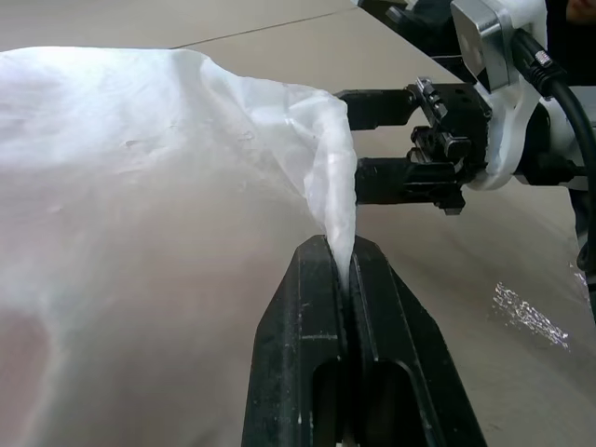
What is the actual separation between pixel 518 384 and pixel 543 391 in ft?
0.065

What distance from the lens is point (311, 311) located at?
64mm

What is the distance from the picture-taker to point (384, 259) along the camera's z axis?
75 mm

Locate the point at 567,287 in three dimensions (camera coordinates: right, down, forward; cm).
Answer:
(22.2, 5.2, 29.8)

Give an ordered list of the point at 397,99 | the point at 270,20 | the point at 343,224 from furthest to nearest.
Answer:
the point at 270,20
the point at 397,99
the point at 343,224

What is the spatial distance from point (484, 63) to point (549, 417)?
19.6 centimetres

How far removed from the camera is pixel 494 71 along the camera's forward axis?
6.38 inches

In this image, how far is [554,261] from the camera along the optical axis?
0.316 metres

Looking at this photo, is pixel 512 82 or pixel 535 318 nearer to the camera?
pixel 512 82

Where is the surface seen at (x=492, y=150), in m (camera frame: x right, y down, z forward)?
(0.100, -0.038, 0.187)

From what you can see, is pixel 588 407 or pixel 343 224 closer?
pixel 343 224

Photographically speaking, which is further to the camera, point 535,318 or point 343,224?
point 535,318

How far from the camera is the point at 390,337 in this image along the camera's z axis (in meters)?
0.059

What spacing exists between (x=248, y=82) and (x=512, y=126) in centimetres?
12.8

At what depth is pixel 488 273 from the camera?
266 mm

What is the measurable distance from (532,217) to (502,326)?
0.527 feet

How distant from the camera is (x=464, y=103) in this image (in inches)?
6.93

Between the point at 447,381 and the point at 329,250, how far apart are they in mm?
35

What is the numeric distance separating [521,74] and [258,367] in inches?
6.75

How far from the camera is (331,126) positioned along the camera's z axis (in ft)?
0.398

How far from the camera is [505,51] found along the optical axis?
6.09 inches

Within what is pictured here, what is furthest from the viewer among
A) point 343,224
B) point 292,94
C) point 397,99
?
point 397,99

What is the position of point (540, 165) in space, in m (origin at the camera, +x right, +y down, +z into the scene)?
(0.126, -0.031, 0.188)
